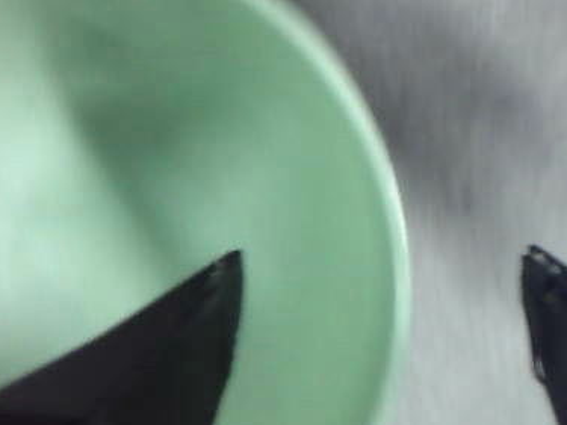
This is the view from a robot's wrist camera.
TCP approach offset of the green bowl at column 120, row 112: 0.077 meters
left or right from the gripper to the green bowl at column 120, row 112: left
